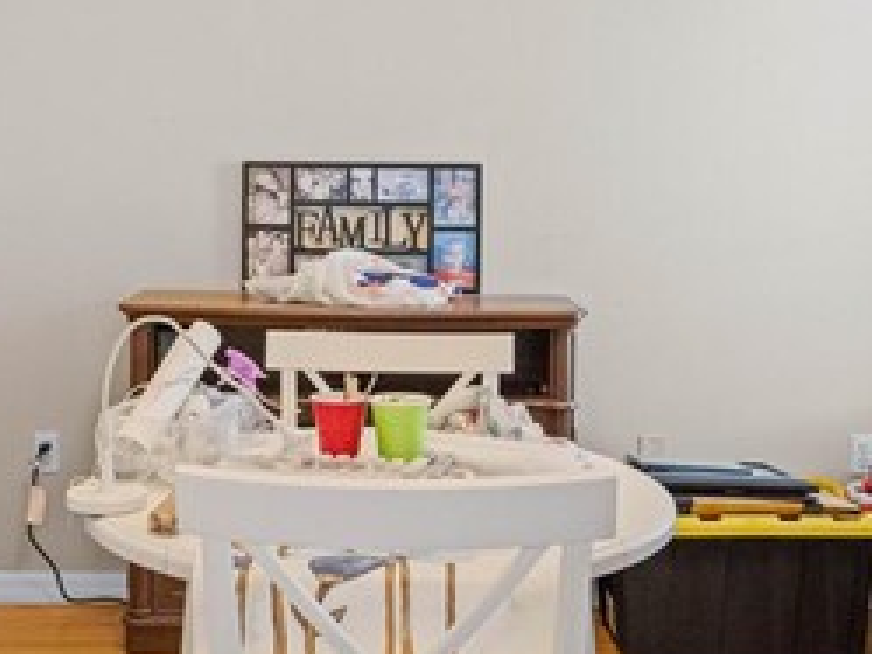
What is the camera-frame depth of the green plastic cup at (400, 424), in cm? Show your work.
Opposite edges: (400, 393), (400, 464)
Physical size across the view ≈ 10.0 cm
Apparent size = 464 - 393 = 71 px
Focal length ≈ 1320 px
Depth = focal length · physical size / apparent size = 1320 · 10.0 / 71 = 185.9 cm
